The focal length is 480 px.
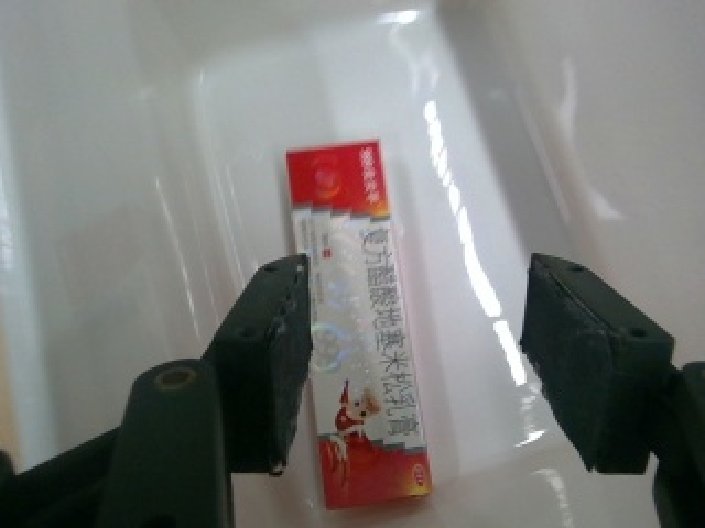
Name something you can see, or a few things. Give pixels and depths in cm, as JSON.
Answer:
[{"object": "flat red-and-white printed cardboard carton", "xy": [364, 317], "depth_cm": 18.7}]

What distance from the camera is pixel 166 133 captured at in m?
0.23

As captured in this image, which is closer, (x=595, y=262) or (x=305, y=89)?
(x=595, y=262)

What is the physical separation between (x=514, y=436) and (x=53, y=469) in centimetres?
18.2

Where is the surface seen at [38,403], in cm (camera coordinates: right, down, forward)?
(-5.5, 2.5, 8.7)

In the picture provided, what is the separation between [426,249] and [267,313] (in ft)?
0.48

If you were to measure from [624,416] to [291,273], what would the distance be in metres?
0.06

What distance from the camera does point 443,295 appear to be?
21.4 centimetres

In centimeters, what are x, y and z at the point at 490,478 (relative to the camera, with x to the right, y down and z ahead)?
(5.9, 9.1, 20.0)

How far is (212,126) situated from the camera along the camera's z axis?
232 millimetres

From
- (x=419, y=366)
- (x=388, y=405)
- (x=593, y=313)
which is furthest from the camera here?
(x=419, y=366)

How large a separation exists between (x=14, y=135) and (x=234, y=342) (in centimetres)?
6.7

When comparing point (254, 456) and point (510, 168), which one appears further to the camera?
point (510, 168)

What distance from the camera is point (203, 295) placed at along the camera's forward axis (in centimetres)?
22.0

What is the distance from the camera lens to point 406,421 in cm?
18.0

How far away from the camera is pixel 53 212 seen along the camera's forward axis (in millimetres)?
105

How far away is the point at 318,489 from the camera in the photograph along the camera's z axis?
201mm

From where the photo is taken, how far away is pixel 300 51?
237 mm
